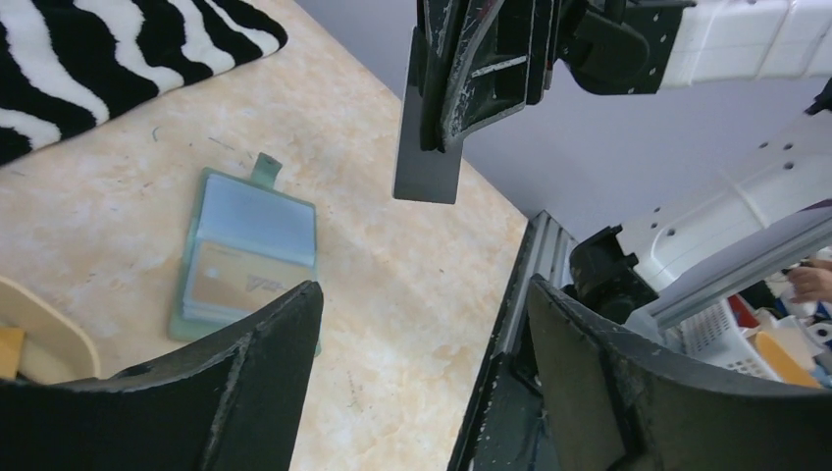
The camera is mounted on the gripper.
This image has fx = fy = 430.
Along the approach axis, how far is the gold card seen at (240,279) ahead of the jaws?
9.3 cm

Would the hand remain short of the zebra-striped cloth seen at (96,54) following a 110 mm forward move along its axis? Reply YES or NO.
YES

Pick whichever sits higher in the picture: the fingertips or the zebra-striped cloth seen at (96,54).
the zebra-striped cloth seen at (96,54)

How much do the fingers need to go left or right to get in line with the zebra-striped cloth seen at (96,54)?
left: 26.7 cm

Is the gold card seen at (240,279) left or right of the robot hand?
left

